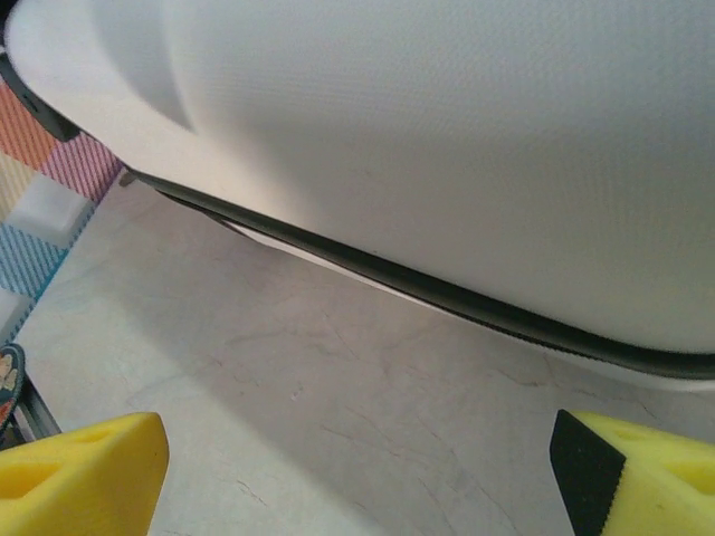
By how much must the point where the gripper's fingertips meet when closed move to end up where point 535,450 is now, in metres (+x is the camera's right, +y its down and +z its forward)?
(0.089, 0.054, 0.123)

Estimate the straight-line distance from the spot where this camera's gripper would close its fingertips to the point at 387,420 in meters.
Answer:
0.181

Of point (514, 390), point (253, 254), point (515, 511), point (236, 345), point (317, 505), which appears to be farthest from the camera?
point (253, 254)

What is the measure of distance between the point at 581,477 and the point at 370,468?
194 mm

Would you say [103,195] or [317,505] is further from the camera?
[103,195]

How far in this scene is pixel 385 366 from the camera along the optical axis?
0.280 meters

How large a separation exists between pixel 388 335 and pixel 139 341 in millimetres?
286

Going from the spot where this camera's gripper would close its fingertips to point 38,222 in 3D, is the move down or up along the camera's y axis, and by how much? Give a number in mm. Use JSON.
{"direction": "up", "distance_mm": 105}

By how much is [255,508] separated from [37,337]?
18.14 inches

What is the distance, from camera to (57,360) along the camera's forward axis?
20.35 inches

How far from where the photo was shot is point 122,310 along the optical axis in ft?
1.595

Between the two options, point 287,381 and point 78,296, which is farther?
point 78,296

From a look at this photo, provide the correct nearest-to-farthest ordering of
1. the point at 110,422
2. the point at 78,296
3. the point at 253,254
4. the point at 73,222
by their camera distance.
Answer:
the point at 110,422, the point at 253,254, the point at 78,296, the point at 73,222

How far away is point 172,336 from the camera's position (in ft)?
1.363

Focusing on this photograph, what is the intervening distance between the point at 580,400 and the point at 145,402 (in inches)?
13.94

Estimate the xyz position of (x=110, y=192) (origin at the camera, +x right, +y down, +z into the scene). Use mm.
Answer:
(-360, -115, 649)

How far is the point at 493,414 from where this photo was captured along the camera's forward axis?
23.3cm

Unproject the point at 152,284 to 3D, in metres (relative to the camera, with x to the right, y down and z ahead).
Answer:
(-0.217, 0.016, 0.474)

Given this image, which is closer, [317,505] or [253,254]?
[317,505]

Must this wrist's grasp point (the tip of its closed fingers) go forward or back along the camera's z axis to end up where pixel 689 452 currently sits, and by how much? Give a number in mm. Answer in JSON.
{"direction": "back", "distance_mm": 22}

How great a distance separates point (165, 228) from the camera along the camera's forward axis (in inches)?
20.13

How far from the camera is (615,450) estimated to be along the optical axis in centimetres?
7.2

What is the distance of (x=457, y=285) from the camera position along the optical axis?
5.37 inches

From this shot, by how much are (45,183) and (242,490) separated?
23.12 inches

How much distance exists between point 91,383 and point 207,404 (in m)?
0.189

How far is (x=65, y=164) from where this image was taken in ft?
2.161

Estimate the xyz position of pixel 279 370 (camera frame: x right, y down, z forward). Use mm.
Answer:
(-54, 75, 326)
